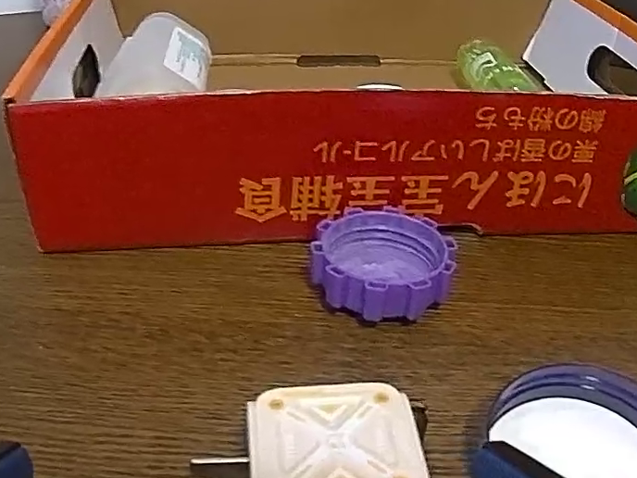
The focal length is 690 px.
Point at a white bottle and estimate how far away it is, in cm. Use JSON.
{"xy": [168, 58], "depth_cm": 30.0}
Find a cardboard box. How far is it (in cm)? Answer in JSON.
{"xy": [281, 142], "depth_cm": 26.0}
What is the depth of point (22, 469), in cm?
13.0
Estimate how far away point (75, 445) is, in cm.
20.8
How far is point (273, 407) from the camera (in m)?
0.175
